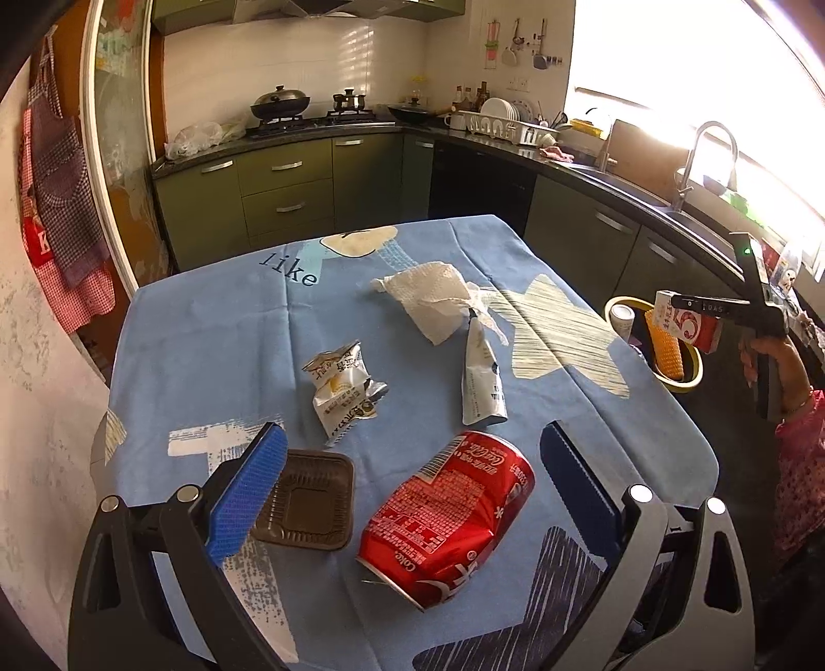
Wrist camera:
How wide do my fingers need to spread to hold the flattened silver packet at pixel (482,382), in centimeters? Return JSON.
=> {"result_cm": 3.2}
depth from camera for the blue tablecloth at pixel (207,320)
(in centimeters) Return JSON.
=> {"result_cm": 32.0}
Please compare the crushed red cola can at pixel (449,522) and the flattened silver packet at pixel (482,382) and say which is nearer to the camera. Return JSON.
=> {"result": "crushed red cola can"}
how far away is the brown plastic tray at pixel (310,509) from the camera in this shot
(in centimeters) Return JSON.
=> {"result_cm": 19.3}
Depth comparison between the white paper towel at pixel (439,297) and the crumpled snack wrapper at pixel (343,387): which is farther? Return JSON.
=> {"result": "white paper towel"}
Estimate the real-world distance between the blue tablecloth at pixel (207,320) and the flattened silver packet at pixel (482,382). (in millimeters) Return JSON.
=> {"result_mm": 313}
